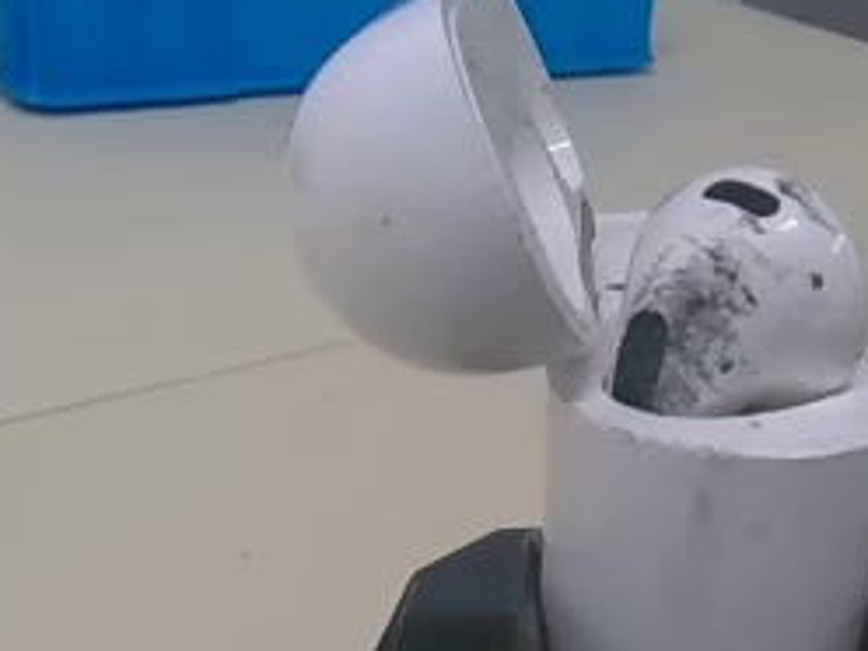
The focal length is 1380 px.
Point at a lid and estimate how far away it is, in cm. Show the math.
Location: (446, 229)
Edge pixels: (374, 23), (497, 370)
Apparent size = √((497 − 374)² + (370 − 23)²) = 368 px
Physical size ≈ 1.9 cm
Depth = focal length × physical size / apparent size = 1380 × 1.9 / 368 = 7.1 cm
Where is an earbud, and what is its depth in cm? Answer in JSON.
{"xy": [750, 281], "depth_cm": 7.2}
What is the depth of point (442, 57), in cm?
7.0
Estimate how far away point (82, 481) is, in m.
0.281
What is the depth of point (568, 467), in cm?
7.7
